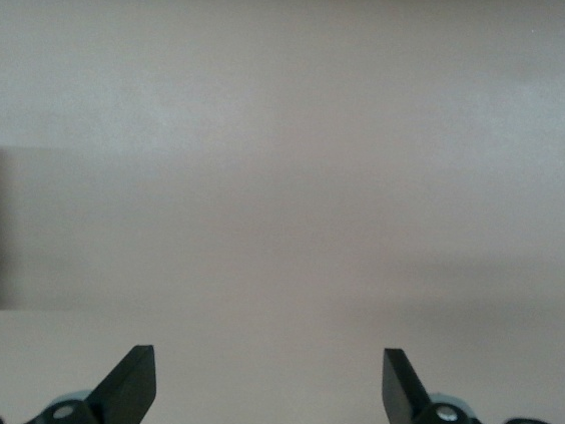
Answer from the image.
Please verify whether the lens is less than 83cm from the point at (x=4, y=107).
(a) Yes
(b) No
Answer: (a)
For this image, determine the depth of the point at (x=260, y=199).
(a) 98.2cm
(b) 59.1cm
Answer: (b)
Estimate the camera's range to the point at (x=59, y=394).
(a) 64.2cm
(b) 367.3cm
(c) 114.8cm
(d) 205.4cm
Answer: (a)
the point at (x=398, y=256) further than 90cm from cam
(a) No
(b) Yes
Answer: (a)
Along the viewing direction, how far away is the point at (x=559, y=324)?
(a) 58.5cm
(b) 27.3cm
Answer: (a)
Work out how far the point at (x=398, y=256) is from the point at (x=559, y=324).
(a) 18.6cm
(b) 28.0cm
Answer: (b)
